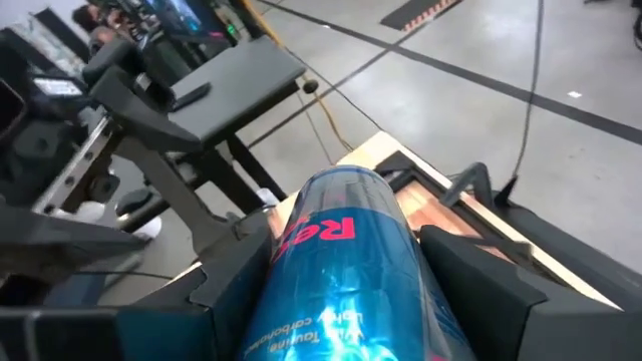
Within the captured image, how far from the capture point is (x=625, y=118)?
1.419 meters

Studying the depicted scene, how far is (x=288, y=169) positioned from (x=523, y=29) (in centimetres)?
182.7

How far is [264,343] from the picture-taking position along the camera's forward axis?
6.5cm

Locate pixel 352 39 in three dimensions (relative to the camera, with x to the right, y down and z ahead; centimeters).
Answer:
(33.2, -139.5, 316.2)

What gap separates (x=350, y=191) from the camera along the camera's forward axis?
0.369 feet

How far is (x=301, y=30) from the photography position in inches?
156.16

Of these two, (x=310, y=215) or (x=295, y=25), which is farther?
(x=295, y=25)

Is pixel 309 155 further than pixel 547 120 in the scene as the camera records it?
Yes

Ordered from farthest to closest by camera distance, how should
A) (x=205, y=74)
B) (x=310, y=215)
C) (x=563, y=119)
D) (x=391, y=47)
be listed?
1. (x=391, y=47)
2. (x=563, y=119)
3. (x=205, y=74)
4. (x=310, y=215)

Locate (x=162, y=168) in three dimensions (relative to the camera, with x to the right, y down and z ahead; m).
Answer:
(-0.248, -0.021, 0.512)

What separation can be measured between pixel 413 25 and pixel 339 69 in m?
0.740

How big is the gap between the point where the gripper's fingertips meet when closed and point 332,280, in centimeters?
3.8

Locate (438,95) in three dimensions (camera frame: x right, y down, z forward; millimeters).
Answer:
(771, -555, 2074)

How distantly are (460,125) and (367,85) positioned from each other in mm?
919

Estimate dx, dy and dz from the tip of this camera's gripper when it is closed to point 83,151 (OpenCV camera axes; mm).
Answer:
(-167, -39, 105)

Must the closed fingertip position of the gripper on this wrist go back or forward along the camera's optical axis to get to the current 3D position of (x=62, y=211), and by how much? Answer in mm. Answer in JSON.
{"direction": "forward", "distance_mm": 101}

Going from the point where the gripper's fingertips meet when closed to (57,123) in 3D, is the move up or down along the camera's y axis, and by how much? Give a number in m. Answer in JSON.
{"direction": "up", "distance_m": 0.056}

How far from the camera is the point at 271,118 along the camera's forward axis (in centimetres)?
284.1

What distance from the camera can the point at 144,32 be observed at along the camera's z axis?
11.542ft

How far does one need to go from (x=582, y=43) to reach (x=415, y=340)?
7.996 feet

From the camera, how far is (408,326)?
6.3 cm

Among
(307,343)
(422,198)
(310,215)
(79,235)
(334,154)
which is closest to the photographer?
(307,343)

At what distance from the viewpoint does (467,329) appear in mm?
78

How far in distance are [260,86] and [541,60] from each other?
5.924ft

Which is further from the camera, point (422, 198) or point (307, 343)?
point (422, 198)

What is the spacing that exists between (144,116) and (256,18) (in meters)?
1.031

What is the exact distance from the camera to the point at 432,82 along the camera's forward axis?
2185 millimetres
